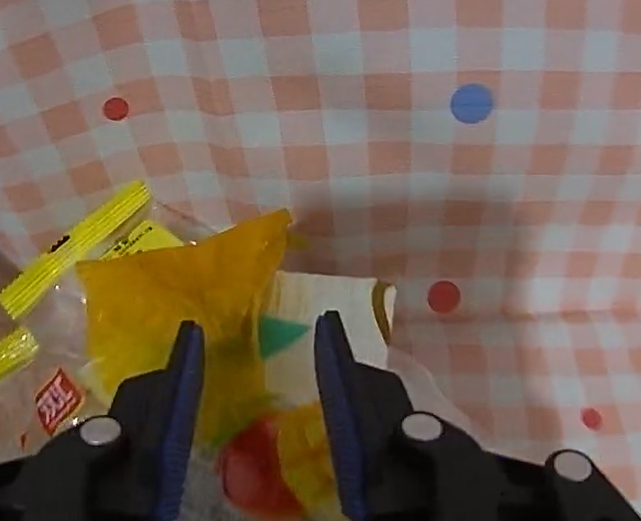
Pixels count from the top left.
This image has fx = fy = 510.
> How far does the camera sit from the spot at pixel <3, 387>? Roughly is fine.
I'd say 0.17 m.
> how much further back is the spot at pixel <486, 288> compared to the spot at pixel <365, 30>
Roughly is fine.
Just about 0.08 m.
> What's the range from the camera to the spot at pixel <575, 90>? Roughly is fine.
The spot at pixel <575, 90> sits about 0.15 m away.
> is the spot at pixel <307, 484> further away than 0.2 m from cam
No.
